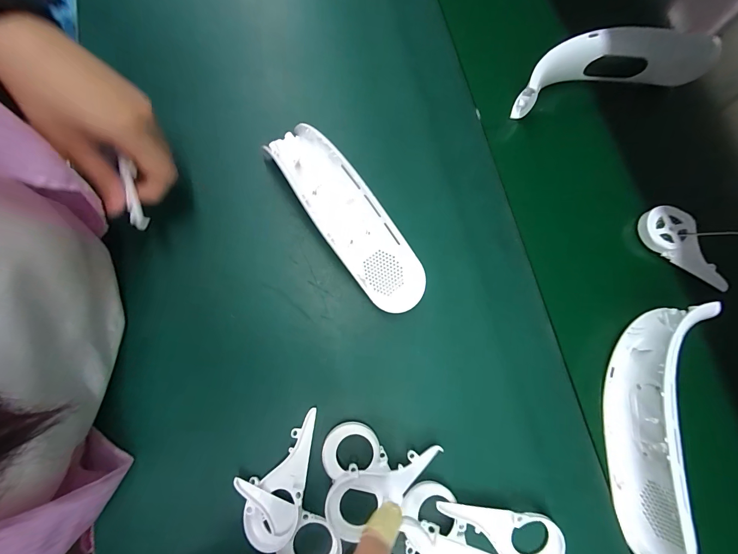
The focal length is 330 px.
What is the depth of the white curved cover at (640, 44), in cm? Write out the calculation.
Opposite edges: (520, 92), (721, 50)
Actual size ≈ 20.4 cm
Apparent size = sqrt((721 - 520)^2 + (92 - 50)^2) = 205 px
Distance = focal length * actual size / apparent size = 330 * 20.4 / 205 = 32.8 cm
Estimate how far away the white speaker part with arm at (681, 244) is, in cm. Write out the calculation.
Opposite edges: (639, 217), (727, 289)
Actual size ≈ 10.6 cm
Apparent size = sqrt((727 - 639)^2 + (289 - 217)^2) = 114 px
Distance = focal length * actual size / apparent size = 330 * 10.6 / 114 = 30.7 cm
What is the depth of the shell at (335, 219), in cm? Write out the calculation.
Opposite edges: (288, 132), (413, 307)
Actual size ≈ 18.3 cm
Apparent size = sqrt((413 - 288)^2 + (307 - 132)^2) = 215 px
Distance = focal length * actual size / apparent size = 330 * 18.3 / 215 = 28.1 cm
